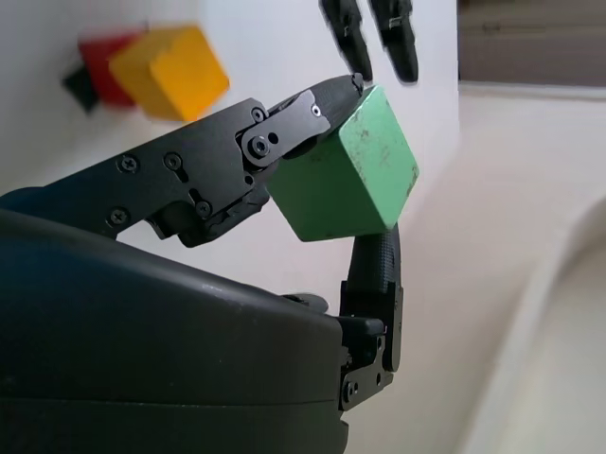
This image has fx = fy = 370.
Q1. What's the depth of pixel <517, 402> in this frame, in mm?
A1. 638 millimeters.

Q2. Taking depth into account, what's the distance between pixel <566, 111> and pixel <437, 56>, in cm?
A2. 55.5 centimeters.

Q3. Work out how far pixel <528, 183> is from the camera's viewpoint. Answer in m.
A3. 0.876 meters.

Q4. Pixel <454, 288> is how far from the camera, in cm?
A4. 73.9 centimeters.

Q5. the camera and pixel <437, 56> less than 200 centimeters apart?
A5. Yep.

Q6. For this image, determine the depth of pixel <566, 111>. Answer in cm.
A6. 101.0 centimeters.

